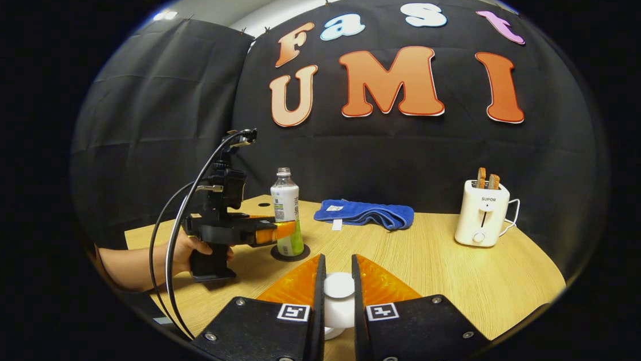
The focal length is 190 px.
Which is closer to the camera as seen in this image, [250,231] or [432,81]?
[250,231]

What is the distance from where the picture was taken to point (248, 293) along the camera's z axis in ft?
0.732

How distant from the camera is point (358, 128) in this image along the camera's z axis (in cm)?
56.4

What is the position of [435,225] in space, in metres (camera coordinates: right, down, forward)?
(0.317, 0.147, 0.416)

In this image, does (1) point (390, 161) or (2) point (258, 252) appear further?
(1) point (390, 161)

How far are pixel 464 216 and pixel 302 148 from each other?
0.614 metres

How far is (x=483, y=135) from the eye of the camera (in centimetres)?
32.7

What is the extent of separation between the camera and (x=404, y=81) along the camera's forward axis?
428mm

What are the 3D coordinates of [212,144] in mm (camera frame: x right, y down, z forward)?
(-611, -223, 869)

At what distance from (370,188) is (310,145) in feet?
0.960

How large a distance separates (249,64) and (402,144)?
105.9 cm

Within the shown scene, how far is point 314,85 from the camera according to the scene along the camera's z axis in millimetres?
620

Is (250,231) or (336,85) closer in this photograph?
(250,231)

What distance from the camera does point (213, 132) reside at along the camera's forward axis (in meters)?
0.863

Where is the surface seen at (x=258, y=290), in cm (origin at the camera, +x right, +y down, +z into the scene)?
(-10.8, 20.6, 23.5)

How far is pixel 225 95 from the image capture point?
0.884 metres

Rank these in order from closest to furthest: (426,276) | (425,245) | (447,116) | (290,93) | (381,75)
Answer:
1. (426,276)
2. (425,245)
3. (447,116)
4. (381,75)
5. (290,93)

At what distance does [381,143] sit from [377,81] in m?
0.237

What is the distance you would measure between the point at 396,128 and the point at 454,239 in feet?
1.277

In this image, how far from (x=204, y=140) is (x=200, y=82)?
41.4 cm

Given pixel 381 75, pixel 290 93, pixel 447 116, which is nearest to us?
pixel 447 116

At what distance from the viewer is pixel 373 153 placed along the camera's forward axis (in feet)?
1.824

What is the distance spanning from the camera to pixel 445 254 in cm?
27.7
